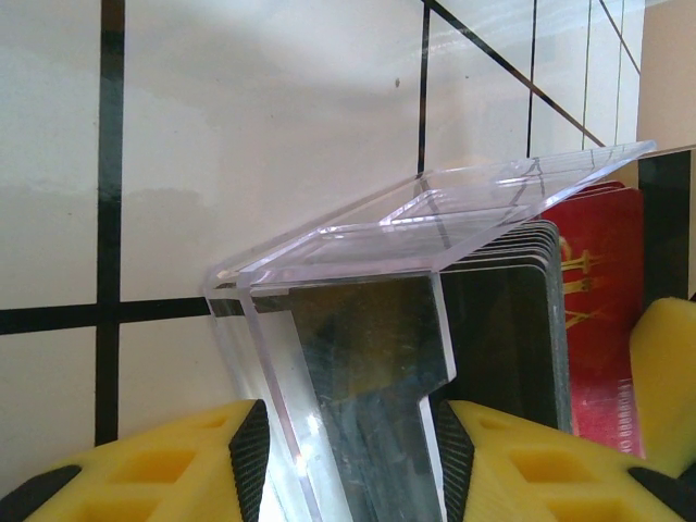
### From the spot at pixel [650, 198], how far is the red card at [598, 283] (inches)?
1.3 in.

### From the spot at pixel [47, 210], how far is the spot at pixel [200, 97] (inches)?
1.5 in.

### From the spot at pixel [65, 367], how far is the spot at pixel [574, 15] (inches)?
12.8 in.

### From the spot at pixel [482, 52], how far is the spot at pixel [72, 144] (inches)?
6.4 in.

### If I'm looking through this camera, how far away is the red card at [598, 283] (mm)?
107 mm.

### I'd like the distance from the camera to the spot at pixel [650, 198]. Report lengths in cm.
11.9 cm.

